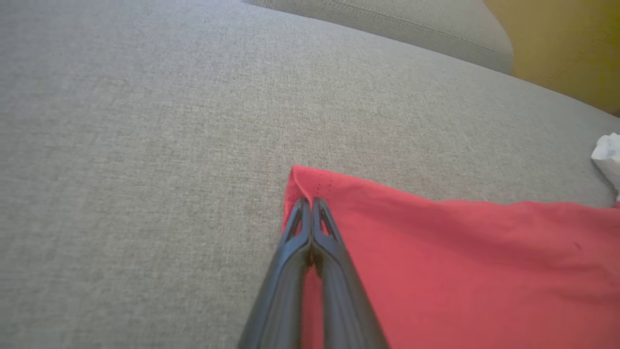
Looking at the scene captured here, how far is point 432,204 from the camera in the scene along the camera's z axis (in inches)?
4.84

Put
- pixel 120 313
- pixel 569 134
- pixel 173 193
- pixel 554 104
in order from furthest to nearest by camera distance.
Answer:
pixel 554 104, pixel 569 134, pixel 173 193, pixel 120 313

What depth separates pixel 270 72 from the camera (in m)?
0.160

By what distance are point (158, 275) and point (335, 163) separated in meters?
0.096

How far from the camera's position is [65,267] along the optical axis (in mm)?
82

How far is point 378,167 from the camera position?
138mm

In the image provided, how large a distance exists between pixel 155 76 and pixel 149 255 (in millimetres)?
106

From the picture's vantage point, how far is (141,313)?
0.266 feet

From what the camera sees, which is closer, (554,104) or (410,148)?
(410,148)

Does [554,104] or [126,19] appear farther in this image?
[554,104]

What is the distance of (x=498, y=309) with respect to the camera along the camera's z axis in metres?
0.110

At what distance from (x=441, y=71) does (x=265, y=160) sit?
0.684 feet

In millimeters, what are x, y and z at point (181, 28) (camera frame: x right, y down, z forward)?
(-93, -113, 167)

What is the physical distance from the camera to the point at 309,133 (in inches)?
5.48

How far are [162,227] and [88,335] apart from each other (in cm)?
4.2

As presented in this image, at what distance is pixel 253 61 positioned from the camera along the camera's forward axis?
16.3cm

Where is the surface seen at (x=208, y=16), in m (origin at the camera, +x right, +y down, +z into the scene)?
(-0.081, -0.135, 0.185)

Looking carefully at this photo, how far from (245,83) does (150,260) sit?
0.113 m

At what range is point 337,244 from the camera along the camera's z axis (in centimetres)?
8.2

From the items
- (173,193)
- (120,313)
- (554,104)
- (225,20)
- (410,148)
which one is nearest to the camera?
(120,313)

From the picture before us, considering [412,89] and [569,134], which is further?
[569,134]

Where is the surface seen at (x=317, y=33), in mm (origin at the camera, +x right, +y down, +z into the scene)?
(7, -137, 211)
